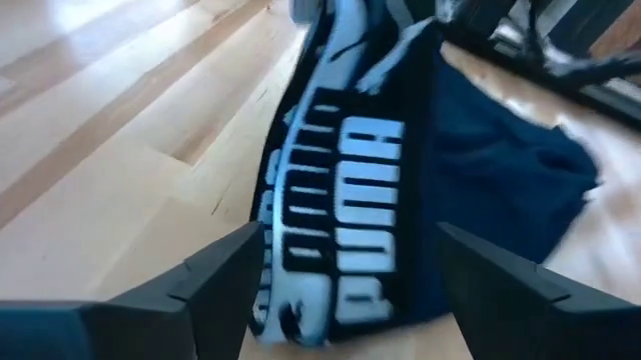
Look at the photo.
(1) Which is the more distant of point 95,234 and point 260,334?
Solution: Point 95,234
(2) Which is the more distant of point 395,191 and point 476,260?
Solution: Point 395,191
(3) Which is the more distant of point 233,179 and point 253,344?
Solution: Point 233,179
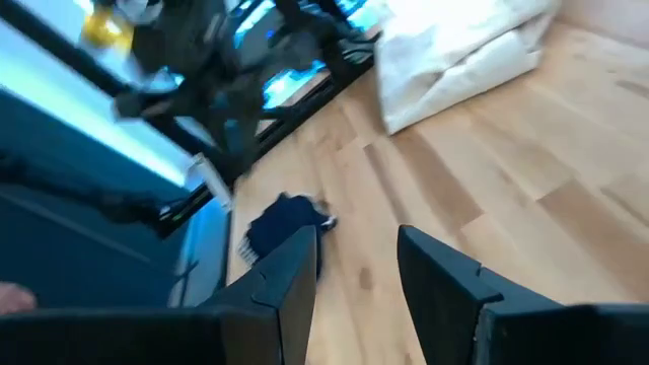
(4) Which is the more distant of point 420,169 and point 347,51?
Solution: Point 347,51
(5) Which is the more distant of point 81,141 and point 105,289?
Solution: Point 81,141
(6) Which is the more distant of point 544,79 and point 190,155?
Solution: Point 190,155
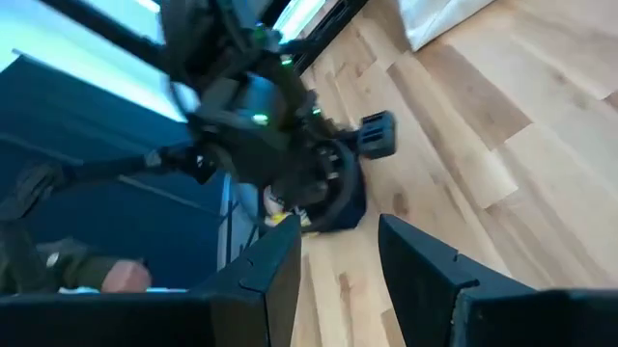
(7) Which is the more distant of point 408,189 and point 507,133?
Solution: Point 408,189
(8) Which is the more distant of point 141,144 and point 300,319?
Solution: Point 141,144
(9) Which is the more distant of point 104,236 and point 231,222?
Solution: Point 231,222
